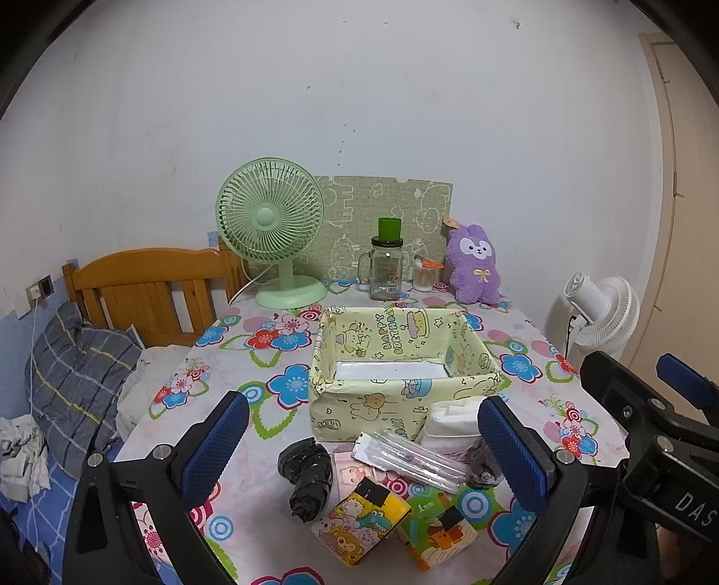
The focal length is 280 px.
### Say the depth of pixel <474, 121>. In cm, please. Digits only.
56.5

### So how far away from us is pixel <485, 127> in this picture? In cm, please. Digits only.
57.0

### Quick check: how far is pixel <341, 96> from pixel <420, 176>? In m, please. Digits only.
0.301

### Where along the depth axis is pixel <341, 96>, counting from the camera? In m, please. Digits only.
0.536

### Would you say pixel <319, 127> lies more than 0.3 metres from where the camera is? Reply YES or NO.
YES

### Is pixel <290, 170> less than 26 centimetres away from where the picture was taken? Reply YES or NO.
NO

